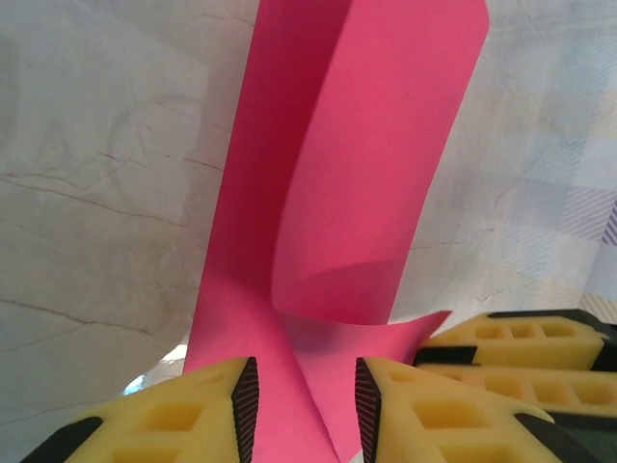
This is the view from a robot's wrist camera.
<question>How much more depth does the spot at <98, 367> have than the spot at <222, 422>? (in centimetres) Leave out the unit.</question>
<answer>2.1</answer>
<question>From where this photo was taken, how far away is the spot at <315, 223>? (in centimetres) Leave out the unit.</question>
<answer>11.7</answer>
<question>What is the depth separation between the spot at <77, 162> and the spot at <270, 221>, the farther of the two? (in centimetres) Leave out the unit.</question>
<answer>3.4</answer>
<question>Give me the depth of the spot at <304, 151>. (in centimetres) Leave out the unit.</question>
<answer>10.6</answer>
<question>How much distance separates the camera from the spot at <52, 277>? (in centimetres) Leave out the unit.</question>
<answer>7.3</answer>
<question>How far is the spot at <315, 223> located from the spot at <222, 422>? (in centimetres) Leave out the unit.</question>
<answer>6.7</answer>
